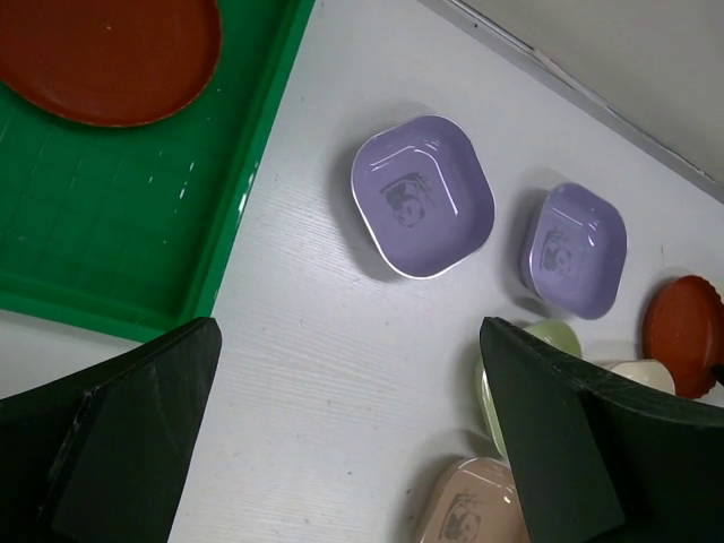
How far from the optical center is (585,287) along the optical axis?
538mm

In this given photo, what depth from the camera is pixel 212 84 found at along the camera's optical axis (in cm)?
36.9

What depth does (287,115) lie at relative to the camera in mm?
401

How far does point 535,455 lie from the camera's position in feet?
0.345

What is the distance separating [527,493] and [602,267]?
1.642 ft

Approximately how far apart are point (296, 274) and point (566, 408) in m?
0.332

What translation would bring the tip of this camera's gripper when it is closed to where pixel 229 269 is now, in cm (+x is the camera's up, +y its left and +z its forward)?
(2.3, 11.1, 23.0)

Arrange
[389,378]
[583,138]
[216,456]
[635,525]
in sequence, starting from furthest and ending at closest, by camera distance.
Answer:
[583,138] > [389,378] > [216,456] > [635,525]

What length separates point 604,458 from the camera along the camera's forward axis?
0.246 ft

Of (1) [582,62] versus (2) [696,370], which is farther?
(2) [696,370]

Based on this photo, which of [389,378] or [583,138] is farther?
[583,138]

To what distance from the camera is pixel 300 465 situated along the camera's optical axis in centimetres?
40.2

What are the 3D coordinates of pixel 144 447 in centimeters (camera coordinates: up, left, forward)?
(-3.9, 5.1, 10.0)

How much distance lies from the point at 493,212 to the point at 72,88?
0.378 m

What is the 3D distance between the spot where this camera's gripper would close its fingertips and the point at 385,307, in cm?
29.0

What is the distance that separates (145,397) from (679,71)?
2.059ft

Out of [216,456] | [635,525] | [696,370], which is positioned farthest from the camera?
[696,370]

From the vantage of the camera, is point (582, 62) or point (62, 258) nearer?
point (62, 258)

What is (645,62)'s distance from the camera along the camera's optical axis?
0.500 metres

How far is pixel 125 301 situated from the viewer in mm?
346

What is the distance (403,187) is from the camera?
0.445 m

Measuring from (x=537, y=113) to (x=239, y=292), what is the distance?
40.0cm

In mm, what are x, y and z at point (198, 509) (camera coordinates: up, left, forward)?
(-194, 140, 367)

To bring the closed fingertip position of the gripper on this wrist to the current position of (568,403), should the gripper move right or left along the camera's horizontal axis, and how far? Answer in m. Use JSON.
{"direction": "right", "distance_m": 0.046}

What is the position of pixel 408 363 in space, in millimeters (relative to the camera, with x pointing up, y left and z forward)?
(-87, -44, 448)

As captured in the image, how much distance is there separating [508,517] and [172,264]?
0.440 meters

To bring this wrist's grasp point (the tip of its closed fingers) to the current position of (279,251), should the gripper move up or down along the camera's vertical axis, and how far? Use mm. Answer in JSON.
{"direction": "up", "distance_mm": 40}
